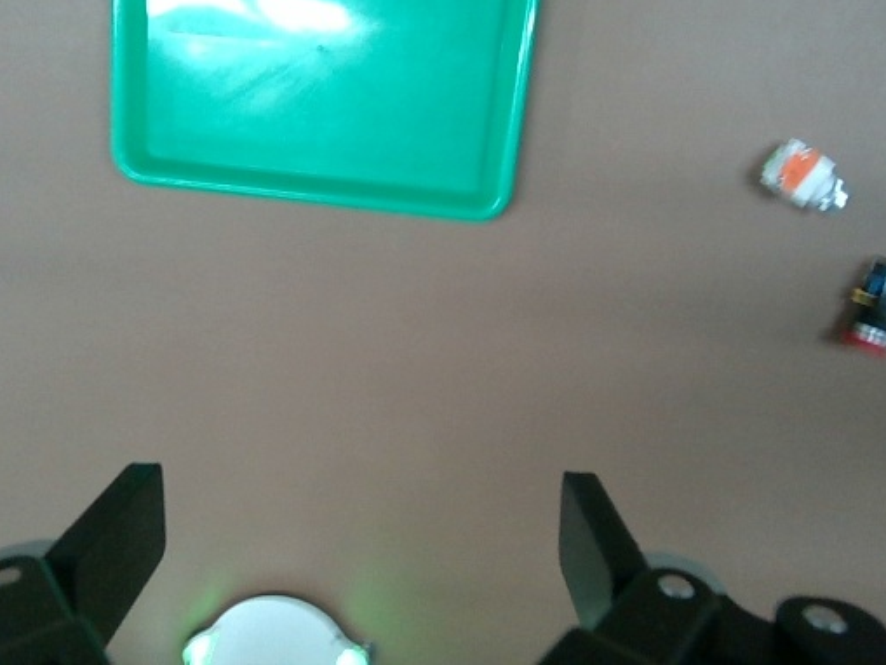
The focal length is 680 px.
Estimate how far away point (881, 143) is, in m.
0.558
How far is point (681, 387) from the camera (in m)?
0.620
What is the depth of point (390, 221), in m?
0.593
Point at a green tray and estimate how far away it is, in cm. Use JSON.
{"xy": [331, 39], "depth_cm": 55.7}
